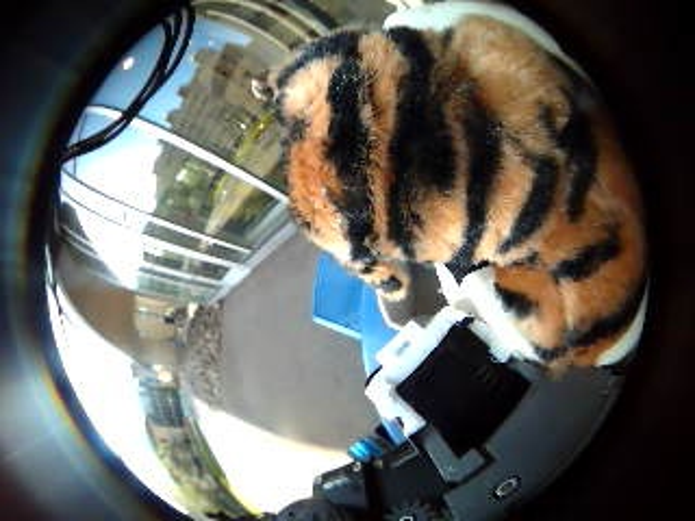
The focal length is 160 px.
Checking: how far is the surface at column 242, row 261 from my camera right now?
around 7.7 ft
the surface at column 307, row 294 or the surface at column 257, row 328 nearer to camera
the surface at column 307, row 294
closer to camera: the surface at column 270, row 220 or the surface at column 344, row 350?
the surface at column 344, row 350
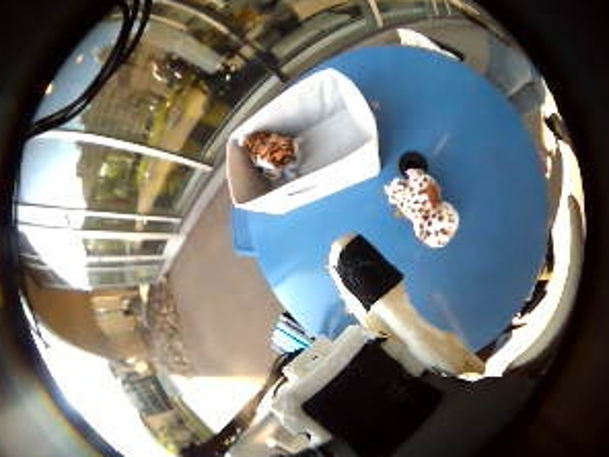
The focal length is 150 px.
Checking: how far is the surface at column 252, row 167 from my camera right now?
around 1.4 ft
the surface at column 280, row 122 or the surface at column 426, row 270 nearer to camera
the surface at column 426, row 270
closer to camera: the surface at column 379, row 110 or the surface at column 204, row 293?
the surface at column 379, row 110
